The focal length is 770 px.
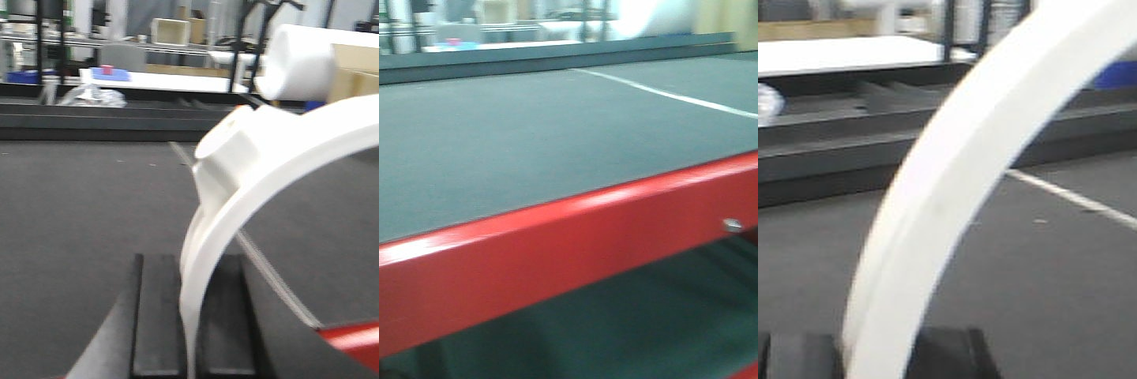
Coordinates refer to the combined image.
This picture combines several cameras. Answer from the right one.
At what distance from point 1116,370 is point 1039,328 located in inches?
3.42

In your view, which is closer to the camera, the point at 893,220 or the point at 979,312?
the point at 893,220

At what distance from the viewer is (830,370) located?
10.3 centimetres

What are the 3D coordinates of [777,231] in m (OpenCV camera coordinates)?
(-0.219, 0.054, 0.988)

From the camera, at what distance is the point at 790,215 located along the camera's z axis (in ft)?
3.408

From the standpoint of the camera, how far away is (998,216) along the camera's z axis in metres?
1.056

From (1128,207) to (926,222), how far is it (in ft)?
3.552

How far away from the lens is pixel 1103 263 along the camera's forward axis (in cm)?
96.6

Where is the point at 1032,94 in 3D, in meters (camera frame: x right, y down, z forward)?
(0.011, -0.013, 0.104)

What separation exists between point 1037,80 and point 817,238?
88.8cm

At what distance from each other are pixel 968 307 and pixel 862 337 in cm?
73.5

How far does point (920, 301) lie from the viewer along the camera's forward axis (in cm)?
10.0

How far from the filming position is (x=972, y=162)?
0.102 metres

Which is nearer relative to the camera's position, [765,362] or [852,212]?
[765,362]

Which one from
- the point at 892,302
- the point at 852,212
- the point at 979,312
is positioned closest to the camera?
the point at 892,302

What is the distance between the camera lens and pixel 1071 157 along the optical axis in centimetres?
133.9

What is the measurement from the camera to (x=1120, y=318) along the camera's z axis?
33.57 inches
